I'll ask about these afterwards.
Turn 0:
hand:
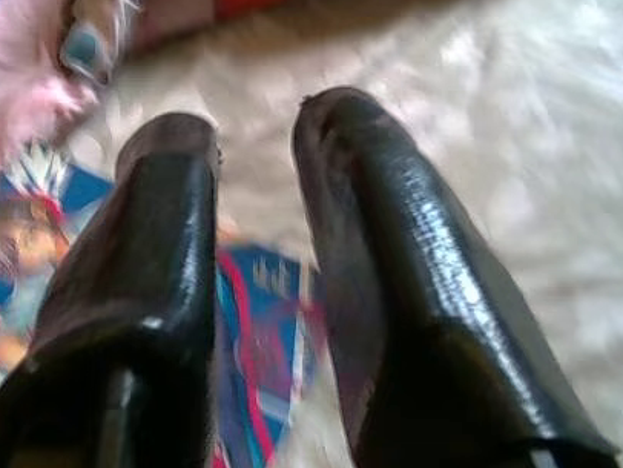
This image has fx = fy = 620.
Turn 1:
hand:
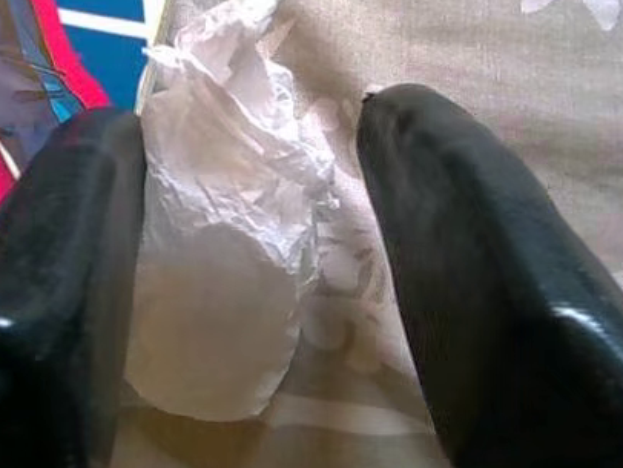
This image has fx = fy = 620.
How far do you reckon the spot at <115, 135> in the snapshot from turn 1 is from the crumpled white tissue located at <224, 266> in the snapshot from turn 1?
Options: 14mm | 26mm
26mm
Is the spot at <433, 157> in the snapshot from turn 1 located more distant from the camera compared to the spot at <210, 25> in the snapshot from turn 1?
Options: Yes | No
No
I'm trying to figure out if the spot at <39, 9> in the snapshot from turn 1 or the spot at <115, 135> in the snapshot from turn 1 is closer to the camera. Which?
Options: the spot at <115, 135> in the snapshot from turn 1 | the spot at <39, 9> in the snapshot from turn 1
the spot at <115, 135> in the snapshot from turn 1
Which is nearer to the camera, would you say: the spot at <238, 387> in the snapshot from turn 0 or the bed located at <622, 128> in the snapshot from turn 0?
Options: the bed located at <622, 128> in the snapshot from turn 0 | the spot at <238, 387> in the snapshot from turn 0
the spot at <238, 387> in the snapshot from turn 0
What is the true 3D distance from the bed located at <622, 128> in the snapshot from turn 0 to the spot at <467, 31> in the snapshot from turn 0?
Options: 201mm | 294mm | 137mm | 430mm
137mm
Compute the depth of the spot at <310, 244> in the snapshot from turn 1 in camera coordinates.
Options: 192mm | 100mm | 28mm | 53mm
100mm
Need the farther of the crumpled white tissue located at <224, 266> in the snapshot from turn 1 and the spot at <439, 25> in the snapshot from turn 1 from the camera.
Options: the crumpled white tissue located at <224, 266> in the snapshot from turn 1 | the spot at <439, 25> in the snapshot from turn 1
the spot at <439, 25> in the snapshot from turn 1
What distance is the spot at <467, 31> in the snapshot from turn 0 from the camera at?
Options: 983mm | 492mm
492mm
